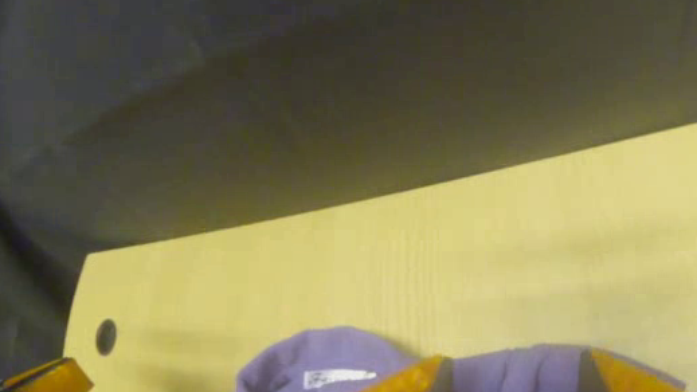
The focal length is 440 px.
Where along the depth axis is the point at (537, 137), counting from the camera? Report lengths in millimetres. Format: JSON
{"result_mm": 292}
camera to the point at (514, 112) distance pls
Report lengths in millimetres. Format: JSON
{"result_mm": 275}
Which of the point at (575, 316) and the point at (481, 231) is at the front, depth-wise? Format: JSON
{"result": "point at (575, 316)"}
